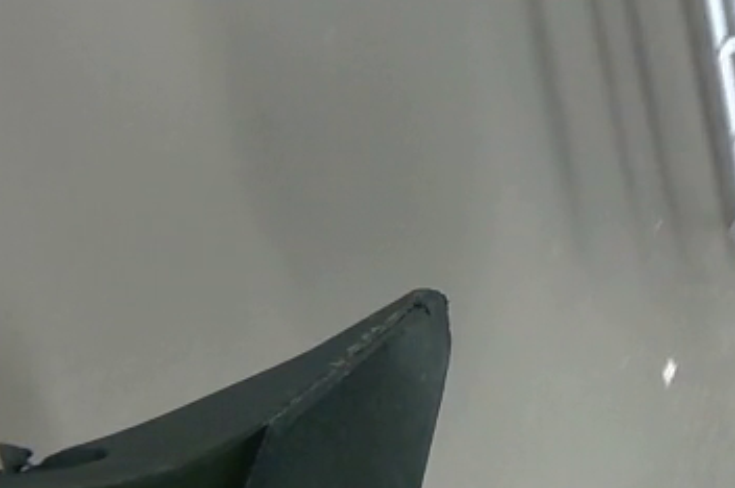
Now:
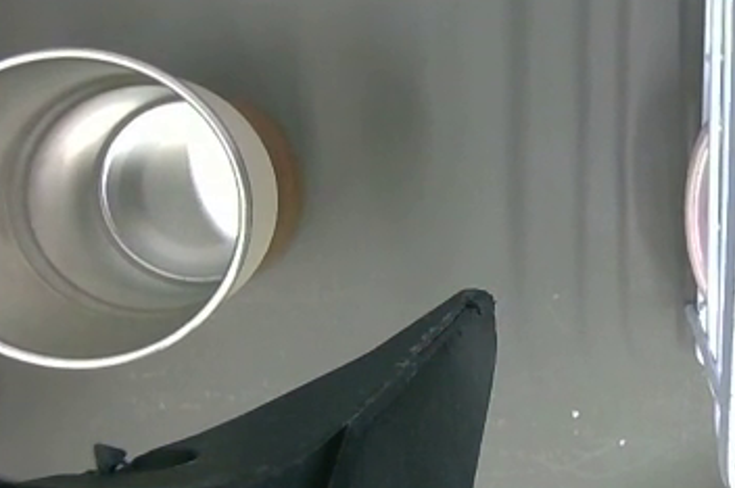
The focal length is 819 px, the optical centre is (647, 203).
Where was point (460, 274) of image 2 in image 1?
out of view
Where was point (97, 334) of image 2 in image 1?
out of view
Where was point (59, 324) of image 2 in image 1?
out of view
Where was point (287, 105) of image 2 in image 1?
out of view
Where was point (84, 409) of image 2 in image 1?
out of view
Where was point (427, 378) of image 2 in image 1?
on the gripper
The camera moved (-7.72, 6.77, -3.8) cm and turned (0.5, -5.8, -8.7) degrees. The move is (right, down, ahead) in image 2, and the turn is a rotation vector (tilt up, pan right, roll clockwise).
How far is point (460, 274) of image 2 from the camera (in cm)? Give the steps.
In image 1: out of view, so can't triangulate
Depth ≈ 29.3 cm
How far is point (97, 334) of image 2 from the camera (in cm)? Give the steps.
In image 1: out of view, so can't triangulate
Depth ≈ 21.0 cm
